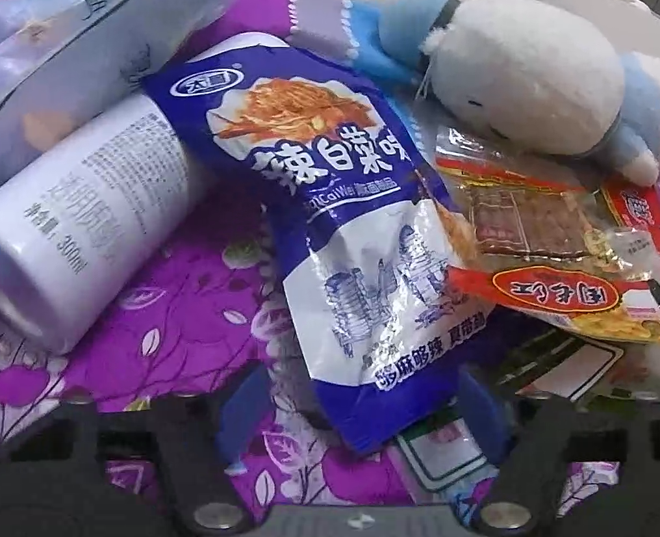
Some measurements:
am i right that the blue snack pouch at x=365, y=240 is further from camera than the dried tofu packet at x=547, y=246 Answer: no
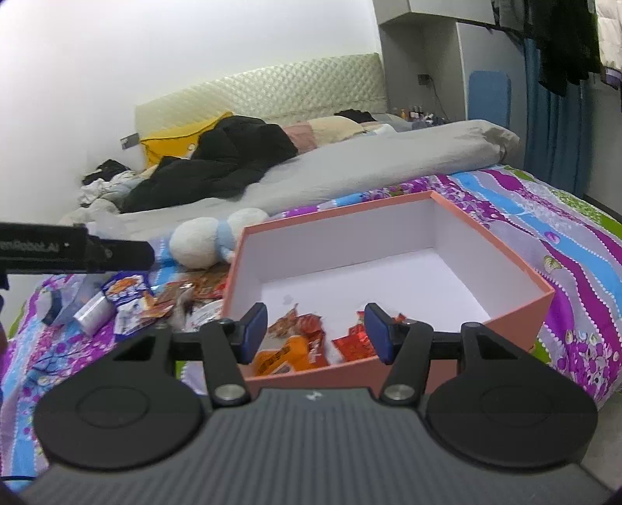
am i right that point x=103, y=91 is further from camera than the pink box at x=388, y=232 Answer: yes
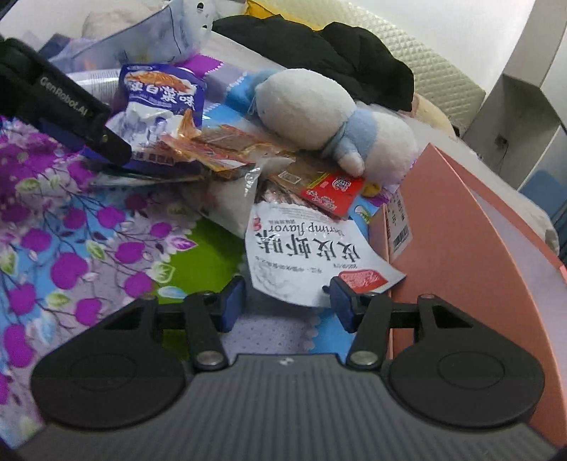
am i right that the shrimp snack bag at x=308, y=255 is further from camera than the pink box at x=460, y=231 Answer: yes
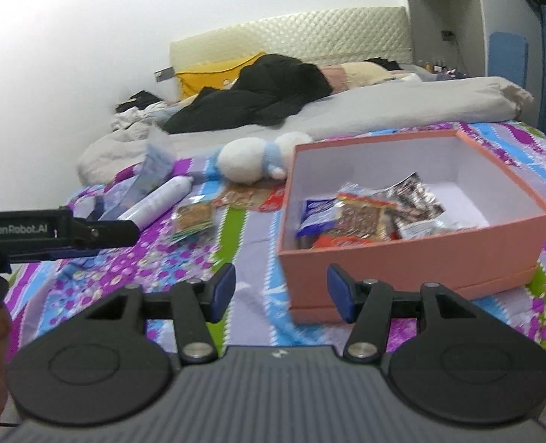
am i right that point x=243, y=263 is further from camera than point x=419, y=78 Answer: no
